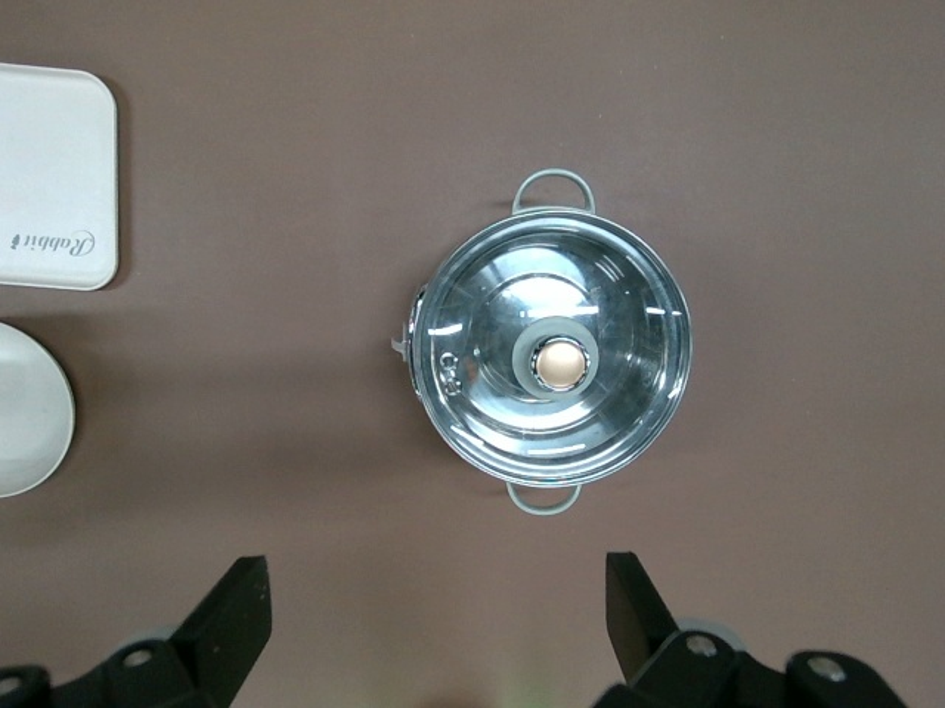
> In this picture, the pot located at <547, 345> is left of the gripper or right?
Right, judging by the image.
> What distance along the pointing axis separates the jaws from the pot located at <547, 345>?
289mm in the pointing direction.
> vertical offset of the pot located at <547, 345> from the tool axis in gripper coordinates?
Go 35mm up.
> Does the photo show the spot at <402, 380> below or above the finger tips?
In the photo, the spot at <402, 380> is above the finger tips.
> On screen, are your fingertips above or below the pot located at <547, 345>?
In the photo, the fingertips are below the pot located at <547, 345>.
